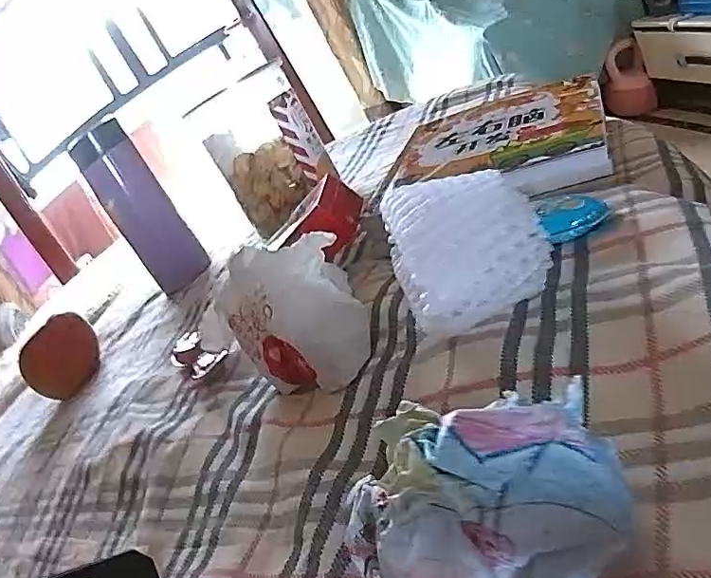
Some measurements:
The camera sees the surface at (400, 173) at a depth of 16.3 inches.
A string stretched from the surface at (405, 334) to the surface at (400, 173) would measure 7.2 inches.
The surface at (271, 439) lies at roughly 10.2 inches from the camera.
